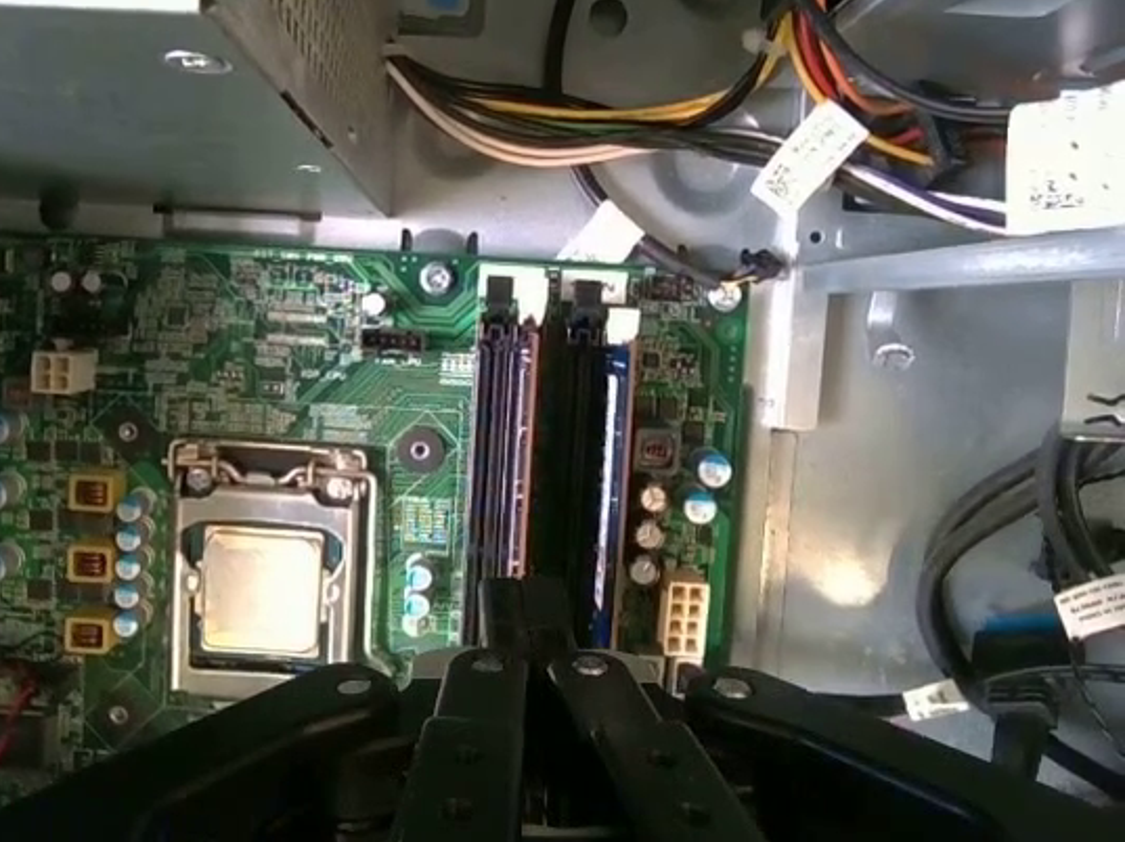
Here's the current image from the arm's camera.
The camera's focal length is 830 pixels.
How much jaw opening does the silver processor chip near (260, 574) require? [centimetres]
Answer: Around 3.1 centimetres
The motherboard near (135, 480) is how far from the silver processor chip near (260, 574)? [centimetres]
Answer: Around 4.0 centimetres
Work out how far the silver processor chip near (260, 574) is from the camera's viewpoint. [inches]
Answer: Around 8.2 inches
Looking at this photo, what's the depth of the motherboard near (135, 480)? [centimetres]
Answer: Around 21.1 centimetres
